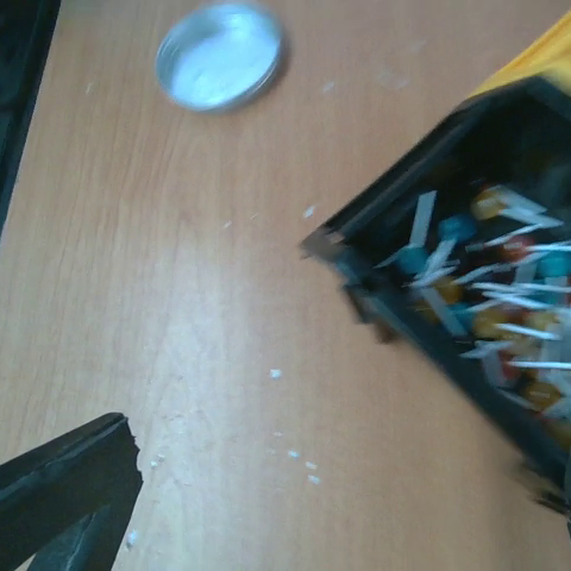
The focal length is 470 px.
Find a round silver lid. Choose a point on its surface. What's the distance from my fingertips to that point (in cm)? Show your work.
Where the fingertips would meet: at (356, 449), depth ≈ 9.5 cm
Round silver lid: at (220, 56), depth ≈ 31.9 cm
Forward = object depth - fingertip depth = 31.9 - 9.5 = 22.4 cm
Right of the fingertips ≈ -9.1 cm
Down from the fingertips ≈ -19.1 cm
Straight-line distance = sqrt(forward^2 + right^2 + down^2) = sqrt(22.4^2 + (-9.1)^2 + (-19.1)^2) = 30.8 cm
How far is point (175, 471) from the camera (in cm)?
23.4
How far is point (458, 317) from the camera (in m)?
0.227
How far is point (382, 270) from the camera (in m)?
0.244
